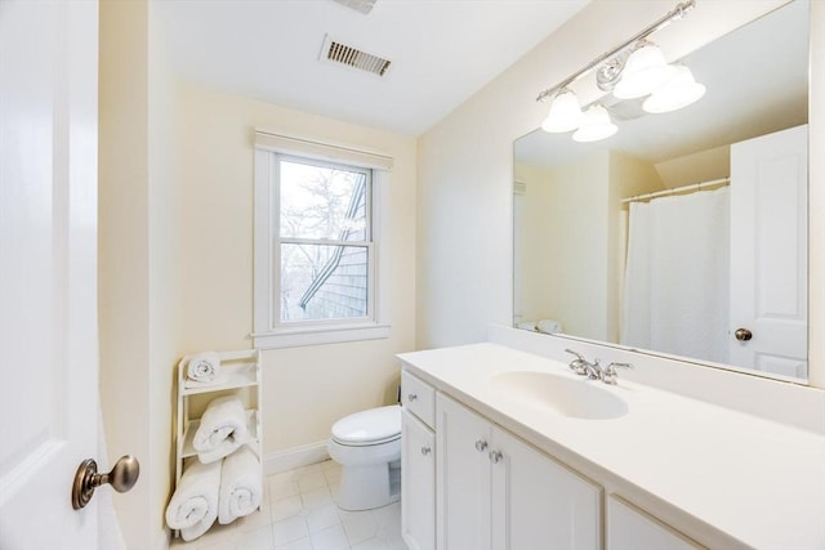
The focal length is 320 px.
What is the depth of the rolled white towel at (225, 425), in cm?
157.6
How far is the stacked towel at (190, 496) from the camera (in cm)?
145.5
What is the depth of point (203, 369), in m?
1.680
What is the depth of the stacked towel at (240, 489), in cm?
153.2
